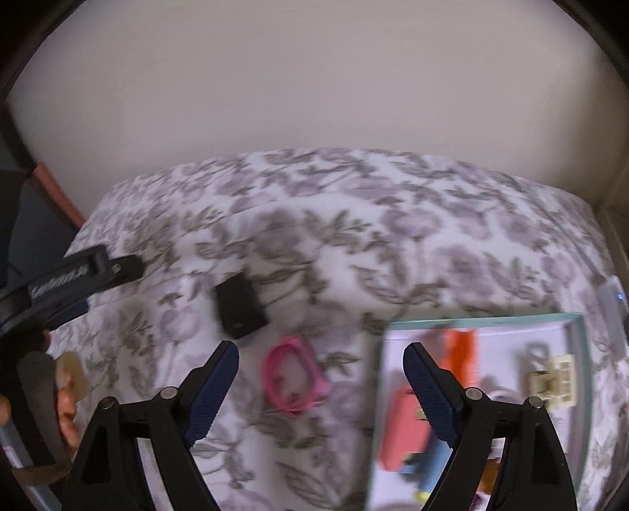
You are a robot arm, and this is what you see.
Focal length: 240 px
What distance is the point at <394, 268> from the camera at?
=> 9.1 inches
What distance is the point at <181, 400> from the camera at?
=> 2.6 inches
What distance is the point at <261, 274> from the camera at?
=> 10.0 inches
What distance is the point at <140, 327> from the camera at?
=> 9.7 inches
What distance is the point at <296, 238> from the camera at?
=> 10.6 inches
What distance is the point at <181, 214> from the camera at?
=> 13.5 inches
